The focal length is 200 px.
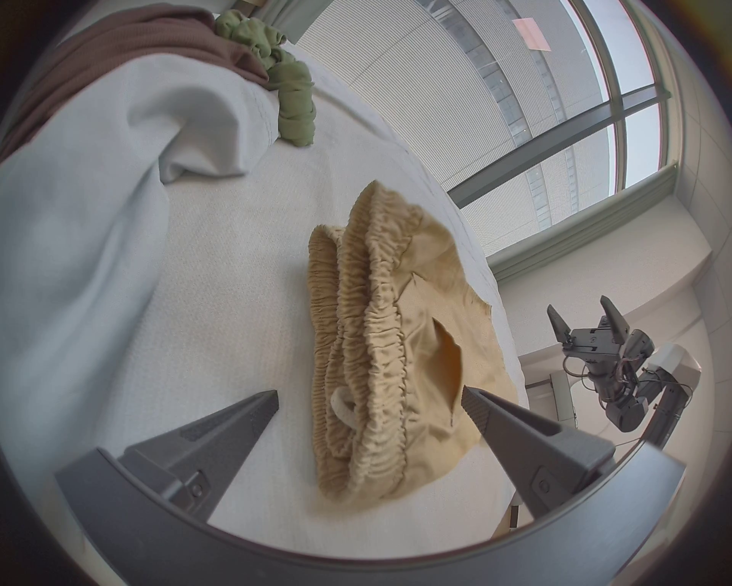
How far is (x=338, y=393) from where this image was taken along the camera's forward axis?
8.4 cm

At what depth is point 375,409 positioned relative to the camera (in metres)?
0.07

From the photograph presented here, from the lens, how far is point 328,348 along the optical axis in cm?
10.3

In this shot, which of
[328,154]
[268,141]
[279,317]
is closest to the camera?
[279,317]

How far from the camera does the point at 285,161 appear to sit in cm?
15.5

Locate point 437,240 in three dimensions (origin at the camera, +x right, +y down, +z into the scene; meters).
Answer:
(0.050, -0.037, 0.132)

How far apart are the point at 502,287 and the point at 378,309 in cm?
220.2

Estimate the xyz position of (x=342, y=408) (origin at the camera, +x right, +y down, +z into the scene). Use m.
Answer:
(-0.011, 0.052, 0.082)

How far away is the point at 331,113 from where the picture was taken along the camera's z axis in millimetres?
282

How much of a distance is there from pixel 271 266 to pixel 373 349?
80mm

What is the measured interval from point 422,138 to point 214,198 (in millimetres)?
1287

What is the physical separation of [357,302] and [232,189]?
0.376 ft

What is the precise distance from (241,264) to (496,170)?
61.45 inches

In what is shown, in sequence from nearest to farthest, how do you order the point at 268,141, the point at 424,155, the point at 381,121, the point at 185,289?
1. the point at 185,289
2. the point at 268,141
3. the point at 381,121
4. the point at 424,155

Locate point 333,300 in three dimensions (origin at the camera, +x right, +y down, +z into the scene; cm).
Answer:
(-1.8, 0.4, 10.9)

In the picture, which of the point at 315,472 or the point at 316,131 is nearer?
the point at 315,472

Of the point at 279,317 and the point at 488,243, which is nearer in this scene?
the point at 279,317

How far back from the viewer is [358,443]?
0.07 meters

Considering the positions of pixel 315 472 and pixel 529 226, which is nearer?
pixel 315 472

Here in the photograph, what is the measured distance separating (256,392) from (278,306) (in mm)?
47

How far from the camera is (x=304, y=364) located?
0.10m

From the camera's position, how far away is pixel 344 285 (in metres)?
0.09

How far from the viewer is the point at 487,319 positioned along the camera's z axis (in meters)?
0.41
